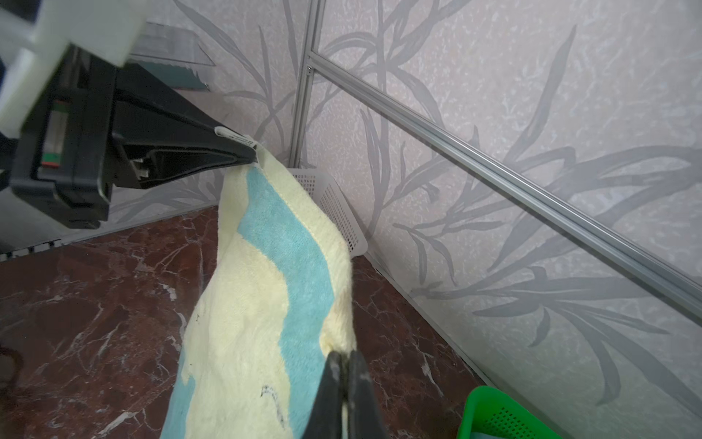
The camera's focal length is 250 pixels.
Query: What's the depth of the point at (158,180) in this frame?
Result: That's 0.175m.
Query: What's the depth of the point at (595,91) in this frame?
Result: That's 0.360m.
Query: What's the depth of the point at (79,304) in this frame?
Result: That's 0.472m.
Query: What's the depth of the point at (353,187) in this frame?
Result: That's 0.773m.
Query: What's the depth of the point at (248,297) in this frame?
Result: That's 0.193m.
